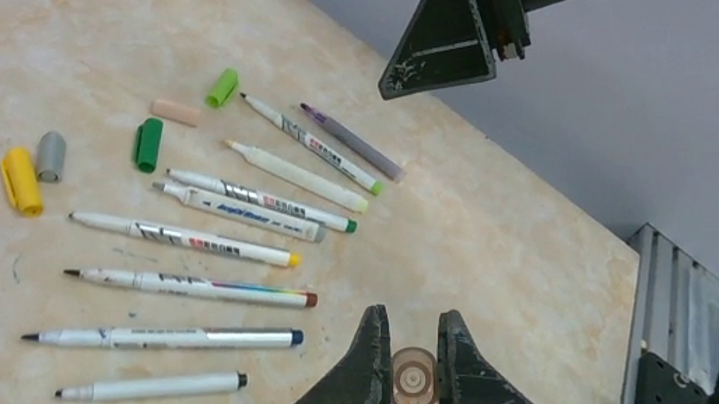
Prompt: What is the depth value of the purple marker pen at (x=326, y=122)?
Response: 45.8 cm

